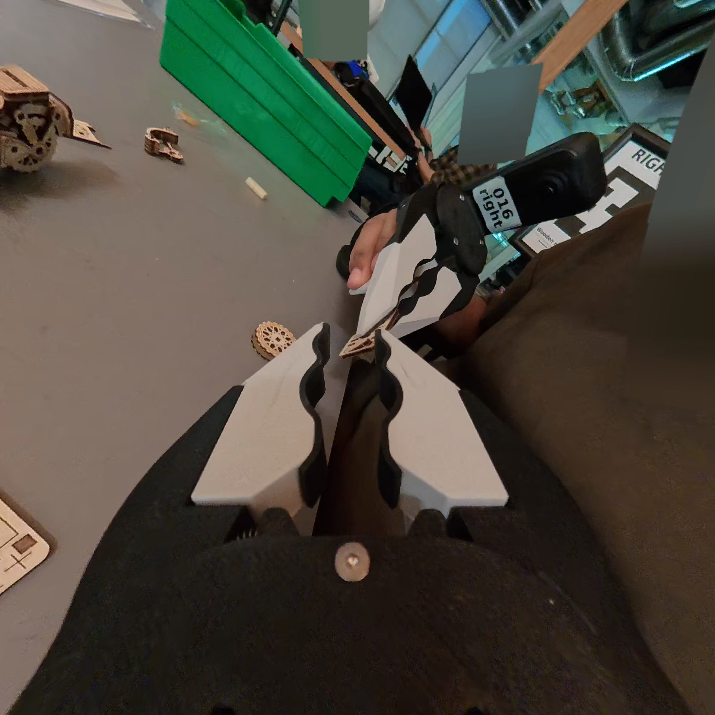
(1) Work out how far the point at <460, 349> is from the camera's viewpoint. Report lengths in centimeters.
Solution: 41.5
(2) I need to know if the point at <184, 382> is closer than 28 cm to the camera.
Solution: yes
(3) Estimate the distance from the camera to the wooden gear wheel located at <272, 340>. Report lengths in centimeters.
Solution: 21.8
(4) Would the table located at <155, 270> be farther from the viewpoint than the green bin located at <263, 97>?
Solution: no
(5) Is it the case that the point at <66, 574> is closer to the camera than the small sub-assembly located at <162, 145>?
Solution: yes
